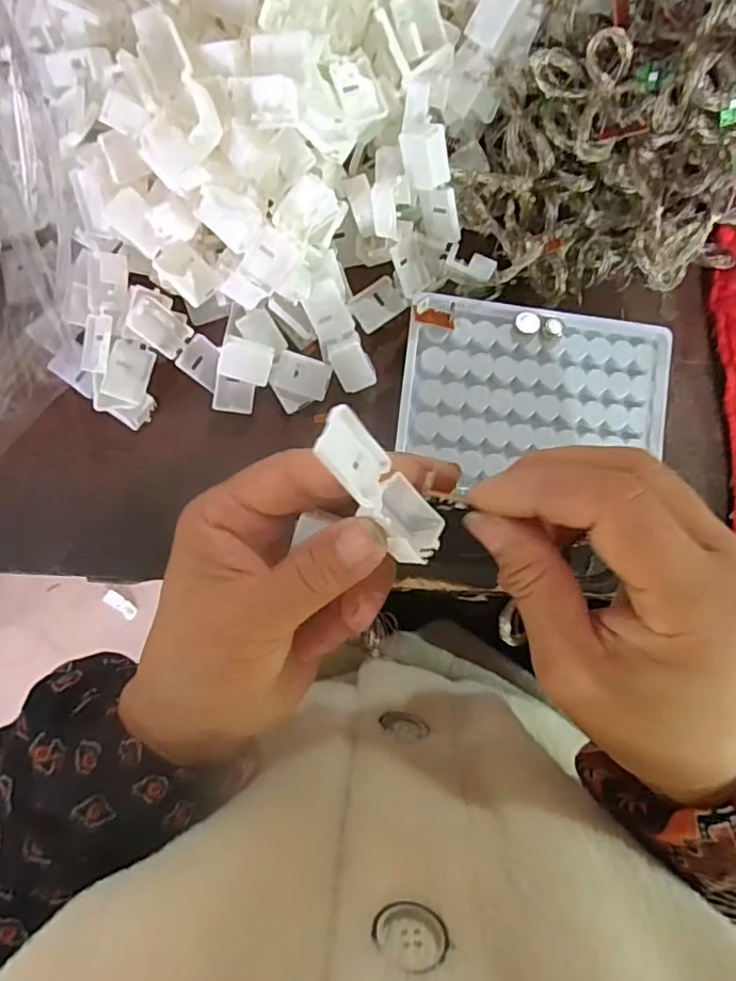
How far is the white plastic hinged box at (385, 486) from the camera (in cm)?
19.6
